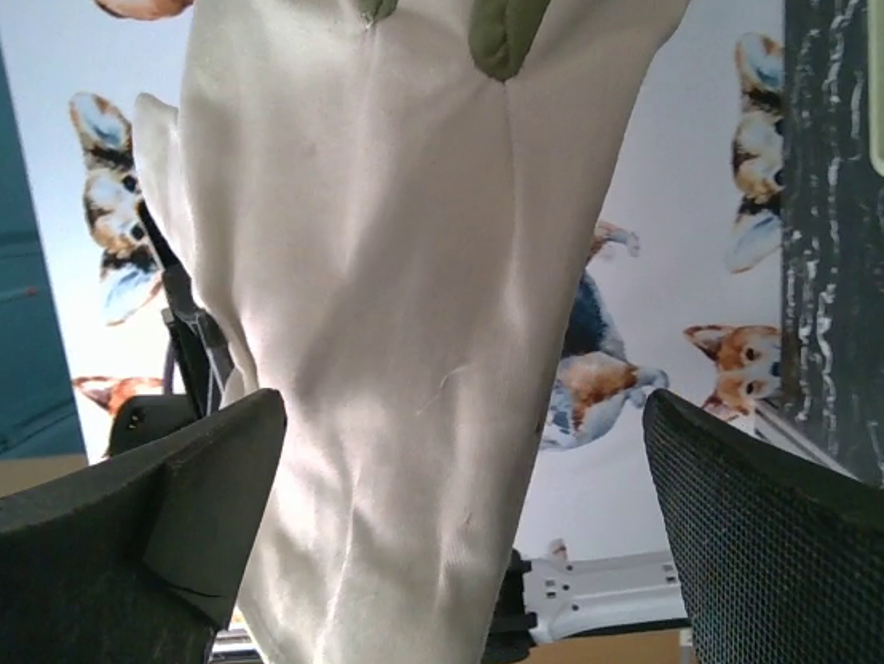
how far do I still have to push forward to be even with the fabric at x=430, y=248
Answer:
0.023 m
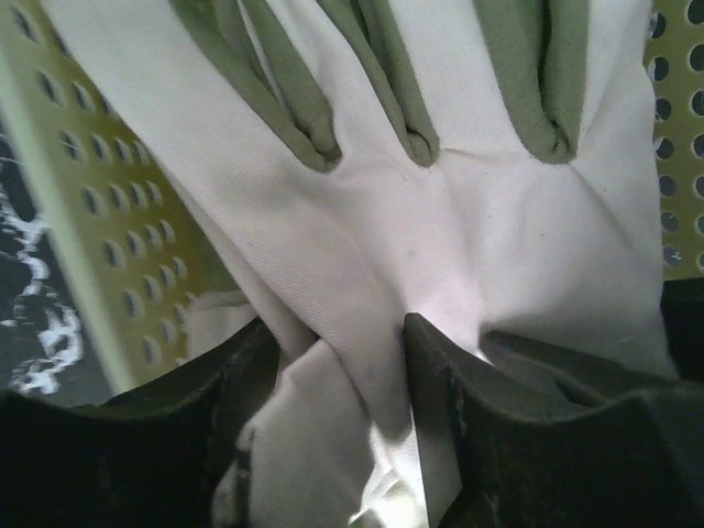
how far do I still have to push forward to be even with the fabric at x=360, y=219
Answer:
0.014 m
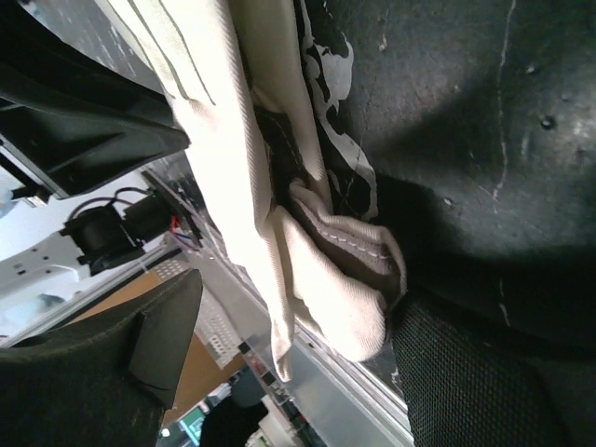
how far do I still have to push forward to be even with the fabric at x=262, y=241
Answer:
0.007 m
